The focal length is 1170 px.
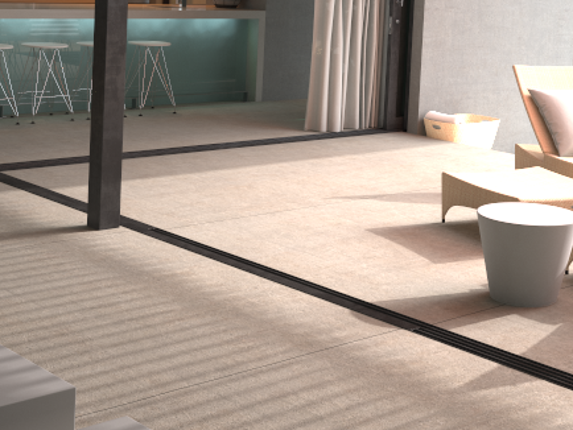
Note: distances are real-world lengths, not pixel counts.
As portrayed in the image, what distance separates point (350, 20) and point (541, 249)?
197 inches

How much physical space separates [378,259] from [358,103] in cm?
416

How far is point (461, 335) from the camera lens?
4790 mm

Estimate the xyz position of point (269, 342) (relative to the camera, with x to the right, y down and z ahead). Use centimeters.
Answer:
(-6, 48, 469)

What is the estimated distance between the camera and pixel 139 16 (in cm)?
1057

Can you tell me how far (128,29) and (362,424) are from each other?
739 cm

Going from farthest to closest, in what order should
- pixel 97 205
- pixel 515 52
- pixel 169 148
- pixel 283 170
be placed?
pixel 515 52 > pixel 169 148 > pixel 283 170 > pixel 97 205

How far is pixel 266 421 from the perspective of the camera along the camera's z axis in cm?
394

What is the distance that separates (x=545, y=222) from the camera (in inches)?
203

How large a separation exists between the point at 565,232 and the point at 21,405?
263 centimetres

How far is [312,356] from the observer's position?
4.53m

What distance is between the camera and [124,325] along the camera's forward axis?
15.9 ft

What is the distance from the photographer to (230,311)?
505 cm

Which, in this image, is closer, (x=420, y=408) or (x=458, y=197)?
(x=420, y=408)

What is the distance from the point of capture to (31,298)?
17.0 ft

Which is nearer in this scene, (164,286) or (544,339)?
(544,339)

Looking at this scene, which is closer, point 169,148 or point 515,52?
point 169,148

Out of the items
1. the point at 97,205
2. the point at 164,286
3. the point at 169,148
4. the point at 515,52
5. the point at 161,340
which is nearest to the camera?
the point at 161,340

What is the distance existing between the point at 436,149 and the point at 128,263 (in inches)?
163

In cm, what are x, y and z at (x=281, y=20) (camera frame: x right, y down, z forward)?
(-6, -193, 1161)

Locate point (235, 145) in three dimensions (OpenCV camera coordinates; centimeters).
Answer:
(-39, -53, 906)

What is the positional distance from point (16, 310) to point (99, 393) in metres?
1.00

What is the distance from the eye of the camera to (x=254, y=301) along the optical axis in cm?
520
